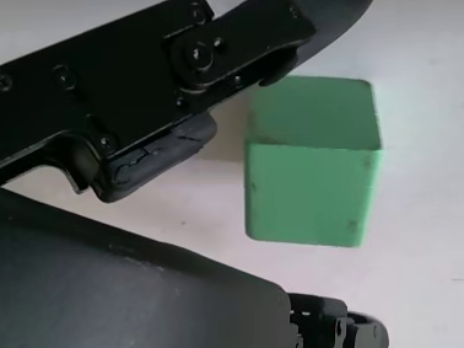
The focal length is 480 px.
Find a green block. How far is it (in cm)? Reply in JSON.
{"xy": [311, 138], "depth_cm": 16.1}
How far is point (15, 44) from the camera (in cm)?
20.6
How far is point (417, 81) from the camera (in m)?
0.192
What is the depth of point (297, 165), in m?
0.162
